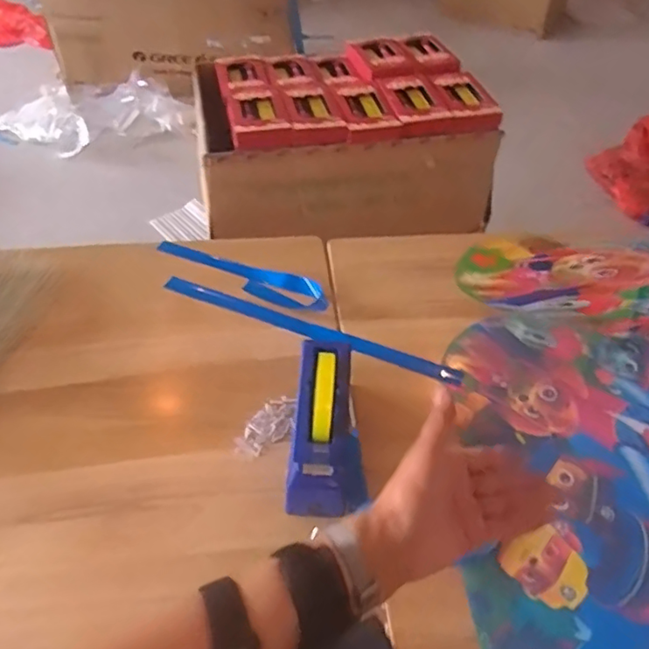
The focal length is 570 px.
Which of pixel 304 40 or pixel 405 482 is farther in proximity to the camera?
pixel 304 40

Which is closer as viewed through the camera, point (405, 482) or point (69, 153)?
point (405, 482)

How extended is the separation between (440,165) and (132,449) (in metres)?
0.777

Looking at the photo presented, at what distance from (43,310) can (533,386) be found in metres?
0.773

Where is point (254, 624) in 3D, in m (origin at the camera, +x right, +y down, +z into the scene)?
(-0.042, 0.181, 0.344)

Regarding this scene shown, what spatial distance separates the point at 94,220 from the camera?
2139 mm

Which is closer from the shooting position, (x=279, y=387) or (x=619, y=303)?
(x=619, y=303)

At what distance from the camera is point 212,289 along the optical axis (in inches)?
38.35

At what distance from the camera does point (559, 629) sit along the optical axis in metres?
0.615

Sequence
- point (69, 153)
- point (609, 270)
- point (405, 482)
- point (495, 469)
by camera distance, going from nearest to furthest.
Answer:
point (405, 482) < point (495, 469) < point (609, 270) < point (69, 153)

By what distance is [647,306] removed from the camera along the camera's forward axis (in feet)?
2.377

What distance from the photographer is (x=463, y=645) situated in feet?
1.950

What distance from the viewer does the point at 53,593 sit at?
2.035 feet

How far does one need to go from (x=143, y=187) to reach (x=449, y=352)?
1.744 meters

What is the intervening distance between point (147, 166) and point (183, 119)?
0.280m

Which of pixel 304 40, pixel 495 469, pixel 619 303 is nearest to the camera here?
pixel 495 469

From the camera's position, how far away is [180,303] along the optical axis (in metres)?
0.946

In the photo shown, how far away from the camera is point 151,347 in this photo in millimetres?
890

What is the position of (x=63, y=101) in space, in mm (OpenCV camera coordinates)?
(-1164, -993, 2541)

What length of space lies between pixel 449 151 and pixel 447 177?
5.1 centimetres

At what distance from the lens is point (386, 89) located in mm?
1176

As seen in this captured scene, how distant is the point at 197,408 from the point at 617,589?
57.2 centimetres

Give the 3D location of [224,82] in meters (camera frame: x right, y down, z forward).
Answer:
(-0.219, -0.530, 1.249)
